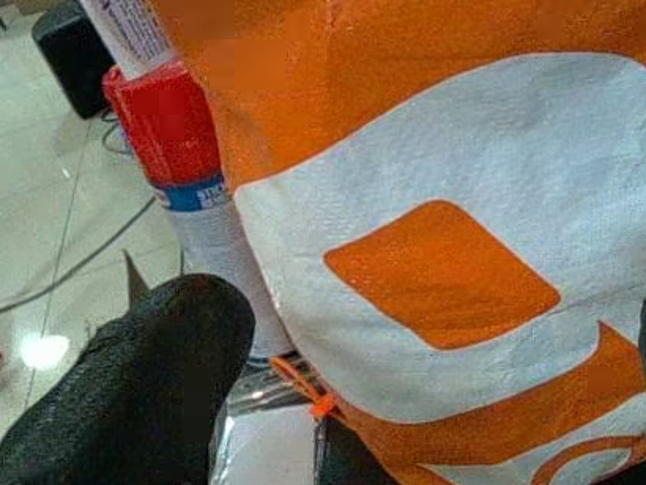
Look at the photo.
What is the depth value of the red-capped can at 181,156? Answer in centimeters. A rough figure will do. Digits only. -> 30
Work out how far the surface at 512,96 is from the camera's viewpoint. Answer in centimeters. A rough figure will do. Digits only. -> 17
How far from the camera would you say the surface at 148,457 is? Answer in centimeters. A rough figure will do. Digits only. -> 7
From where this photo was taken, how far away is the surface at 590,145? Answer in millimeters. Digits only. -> 179
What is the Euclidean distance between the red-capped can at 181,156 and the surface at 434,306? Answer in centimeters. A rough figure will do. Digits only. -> 14
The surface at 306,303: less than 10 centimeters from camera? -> No
